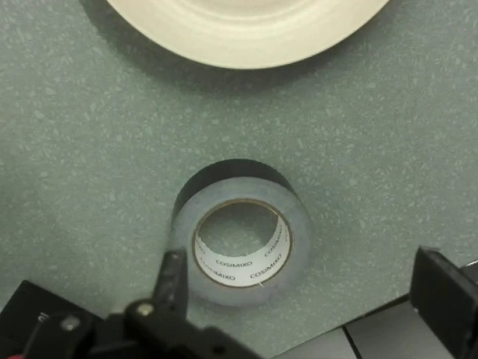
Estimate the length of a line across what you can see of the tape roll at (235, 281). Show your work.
True size ≈ 12.2 cm
Edges: (206, 166), (271, 295)
Apparent size = √((271 − 206)² + (295 − 166)²) = 144 px
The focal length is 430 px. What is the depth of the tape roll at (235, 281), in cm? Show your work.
Distance = focal length × true size / apparent size = 430 × 12.2 / 144 = 36.4 cm
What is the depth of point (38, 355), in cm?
9.7
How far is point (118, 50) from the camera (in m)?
0.33
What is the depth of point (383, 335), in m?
0.84
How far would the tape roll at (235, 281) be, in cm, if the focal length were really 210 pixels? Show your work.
Distance = focal length × true size / apparent size = 210 × 12.2 / 144 = 17.8 cm
